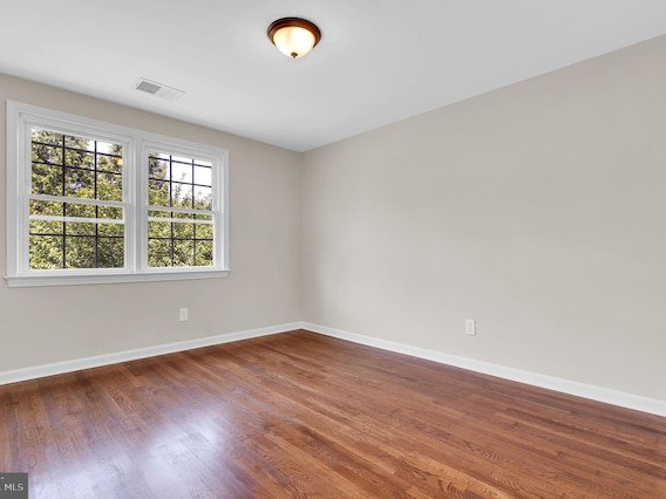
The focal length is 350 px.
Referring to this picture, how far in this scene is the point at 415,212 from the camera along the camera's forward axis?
378 cm

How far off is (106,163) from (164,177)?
57 centimetres

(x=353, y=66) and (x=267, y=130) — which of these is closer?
(x=353, y=66)

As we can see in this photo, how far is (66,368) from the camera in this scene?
10.0 feet

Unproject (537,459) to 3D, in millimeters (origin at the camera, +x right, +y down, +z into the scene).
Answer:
(1081, 1115, 1885)

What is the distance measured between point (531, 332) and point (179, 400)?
286 cm

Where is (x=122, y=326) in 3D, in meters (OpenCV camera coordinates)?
(-2.10, 0.77, 3.42)

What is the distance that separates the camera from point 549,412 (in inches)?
96.0

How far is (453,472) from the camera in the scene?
1.76 meters

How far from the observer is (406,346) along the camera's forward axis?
381cm

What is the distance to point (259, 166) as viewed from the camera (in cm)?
462

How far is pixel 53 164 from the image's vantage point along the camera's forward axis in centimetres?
309

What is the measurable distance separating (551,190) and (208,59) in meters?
2.90

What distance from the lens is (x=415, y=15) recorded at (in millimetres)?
2191

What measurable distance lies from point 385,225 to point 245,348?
214 centimetres

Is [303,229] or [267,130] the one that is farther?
[303,229]

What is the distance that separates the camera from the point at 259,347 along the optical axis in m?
4.03

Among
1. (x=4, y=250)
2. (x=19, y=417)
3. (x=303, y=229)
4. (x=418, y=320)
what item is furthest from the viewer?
(x=303, y=229)

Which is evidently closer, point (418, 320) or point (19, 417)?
point (19, 417)

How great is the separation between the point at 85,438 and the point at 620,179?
3921 mm

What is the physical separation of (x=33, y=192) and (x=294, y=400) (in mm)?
2878

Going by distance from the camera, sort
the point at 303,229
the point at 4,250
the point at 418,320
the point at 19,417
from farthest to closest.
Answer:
the point at 303,229
the point at 418,320
the point at 4,250
the point at 19,417

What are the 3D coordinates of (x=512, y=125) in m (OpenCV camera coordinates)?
(1.57, -1.08, 3.10)
